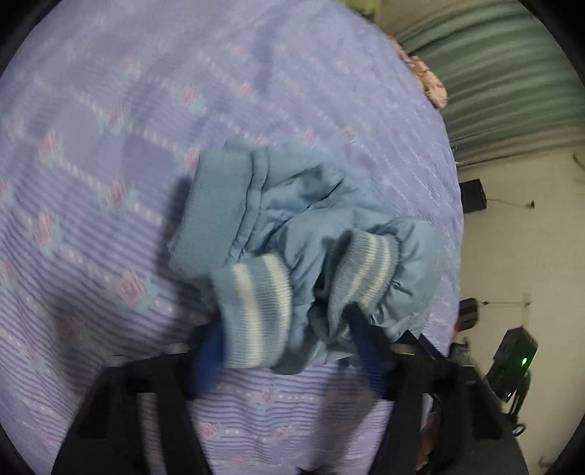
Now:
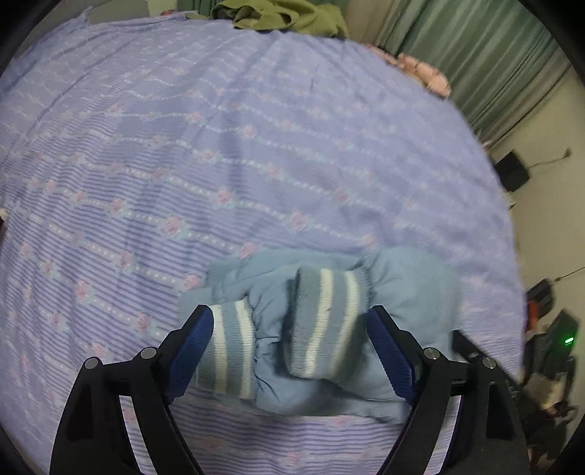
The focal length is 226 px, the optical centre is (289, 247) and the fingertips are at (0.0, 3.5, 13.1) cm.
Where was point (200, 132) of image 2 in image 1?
[238, 31]
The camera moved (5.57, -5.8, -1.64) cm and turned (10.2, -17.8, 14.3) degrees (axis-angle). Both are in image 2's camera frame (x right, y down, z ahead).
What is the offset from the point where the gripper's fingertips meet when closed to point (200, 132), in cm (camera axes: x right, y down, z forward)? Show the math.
Same point in image 1: (238, 31)
Lens distortion: too large to triangulate
Estimated depth: about 24.6 cm
Right of the camera: about -11.5 cm
Down from the camera: about -14.9 cm
Offset = (right, down, depth) - fingertips = (-11.5, -14.9, 24.6) - (0.0, 3.5, 13.1) = (-11.5, -18.4, 11.5) cm
Would closing now pinch that exact spot? no
